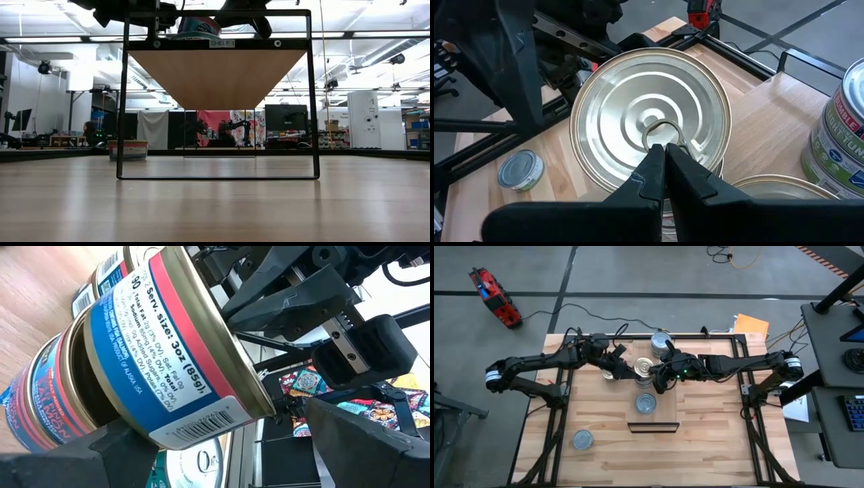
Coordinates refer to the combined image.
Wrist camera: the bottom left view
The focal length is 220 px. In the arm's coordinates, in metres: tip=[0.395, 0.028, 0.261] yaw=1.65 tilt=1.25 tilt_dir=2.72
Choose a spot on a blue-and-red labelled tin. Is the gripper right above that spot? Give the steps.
Blue-and-red labelled tin: at (161, 346)
Where the gripper would land: (25, 470)
Error right in the picture ~ -0.053 m (as if seen from straight overhead; perspective puts the point's pixel right of the landing spot)
Error up in the picture ~ -0.002 m
Picture right, in the arm's axes = (cos(yaw), sin(yaw)) = (cos(1.65), sin(1.65)) = (-0.079, 0.997)
Picture up, in the arm's axes = (-sin(yaw), cos(yaw)) = (-0.997, -0.079)
Move = error right * picture right + error up * picture up = -0.053 * (-0.079, 0.997) + (-0.002) * (-0.997, -0.079) = (0.006, -0.053) m
New position = tip + move = (0.395, 0.028) + (0.006, -0.053) = (0.401, -0.025) m
Distance to move = sqrt(0.006**2 + (-0.053)**2) = 0.053 m
Lined up (within 0.02 m)? 0.053 >= 0.02, so no
